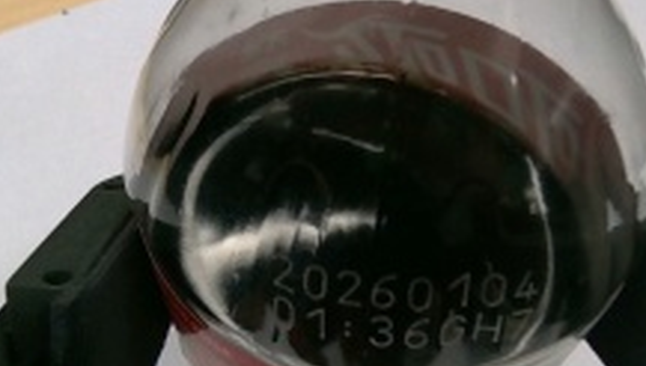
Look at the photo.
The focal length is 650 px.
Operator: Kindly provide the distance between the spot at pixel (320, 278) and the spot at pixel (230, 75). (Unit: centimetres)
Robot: 2.3 centimetres.
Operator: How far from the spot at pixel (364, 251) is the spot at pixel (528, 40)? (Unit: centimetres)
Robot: 2.7 centimetres.
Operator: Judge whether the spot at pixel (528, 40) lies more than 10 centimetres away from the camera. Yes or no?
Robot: No.
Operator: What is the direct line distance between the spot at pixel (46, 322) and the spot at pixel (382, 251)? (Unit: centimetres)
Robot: 4.0 centimetres.
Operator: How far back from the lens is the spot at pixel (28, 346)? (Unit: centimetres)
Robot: 7.5 centimetres.
